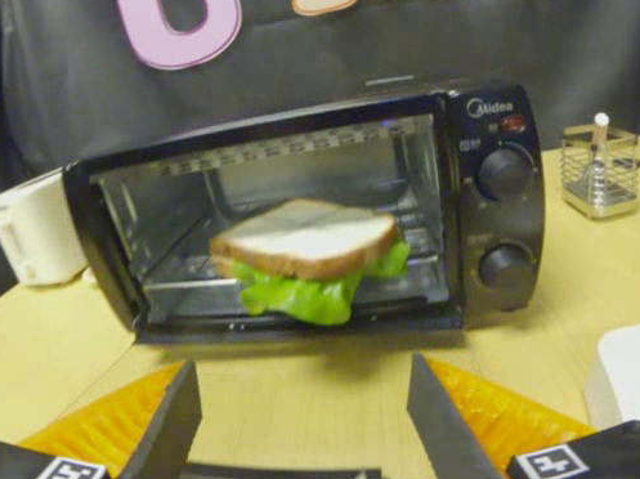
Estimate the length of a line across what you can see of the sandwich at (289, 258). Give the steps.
True size ~ 13.9 cm
Edge pixels: (211, 246), (400, 275)
Size in pixels = sqrt((400 - 211)**2 + (275 - 246)**2) = 191 px
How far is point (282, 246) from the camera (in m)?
0.279
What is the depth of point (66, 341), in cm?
38.5
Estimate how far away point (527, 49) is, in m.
0.630
